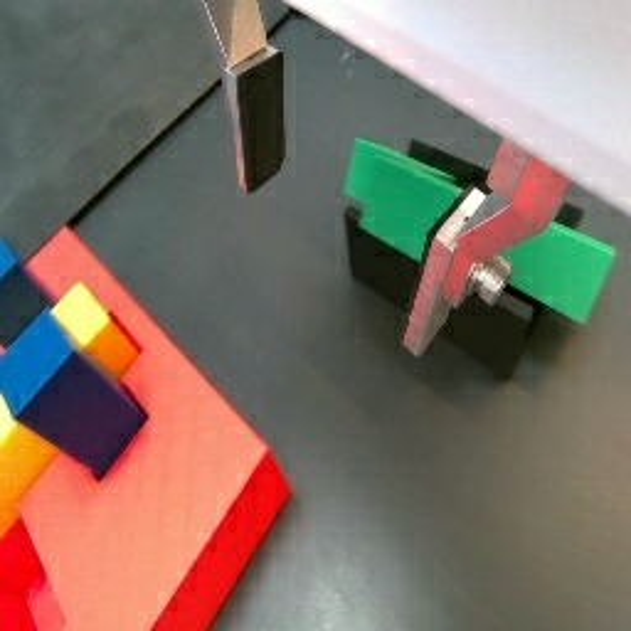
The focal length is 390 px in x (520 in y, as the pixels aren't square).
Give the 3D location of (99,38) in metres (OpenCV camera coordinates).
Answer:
(-0.218, -0.220, 0.400)

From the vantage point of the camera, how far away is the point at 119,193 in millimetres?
402

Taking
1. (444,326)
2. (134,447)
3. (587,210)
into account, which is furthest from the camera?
(587,210)

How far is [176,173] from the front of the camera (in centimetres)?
39.7

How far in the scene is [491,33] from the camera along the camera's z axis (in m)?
0.06

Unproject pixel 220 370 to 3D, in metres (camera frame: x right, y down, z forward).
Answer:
(-0.062, 0.028, 0.276)

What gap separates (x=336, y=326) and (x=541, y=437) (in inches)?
5.26

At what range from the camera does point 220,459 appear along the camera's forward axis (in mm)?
187

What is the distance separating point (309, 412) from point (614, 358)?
183mm

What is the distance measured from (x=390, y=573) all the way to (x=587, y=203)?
0.24 metres

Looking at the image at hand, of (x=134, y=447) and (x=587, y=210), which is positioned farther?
(x=587, y=210)

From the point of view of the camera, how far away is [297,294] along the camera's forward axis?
0.29 m

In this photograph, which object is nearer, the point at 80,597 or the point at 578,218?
the point at 80,597

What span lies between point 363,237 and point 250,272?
104 millimetres

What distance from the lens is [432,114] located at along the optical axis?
1.179 ft

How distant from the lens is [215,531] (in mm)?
174

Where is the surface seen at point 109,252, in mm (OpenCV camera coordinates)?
(-187, -46, 361)

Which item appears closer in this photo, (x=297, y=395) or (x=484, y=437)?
(x=484, y=437)

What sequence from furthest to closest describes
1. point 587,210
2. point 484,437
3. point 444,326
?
1. point 587,210
2. point 444,326
3. point 484,437

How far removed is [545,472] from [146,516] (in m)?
0.21

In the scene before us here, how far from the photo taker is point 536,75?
0.199 feet

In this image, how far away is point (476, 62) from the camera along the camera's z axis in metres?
0.07

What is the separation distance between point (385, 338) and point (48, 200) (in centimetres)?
34.4
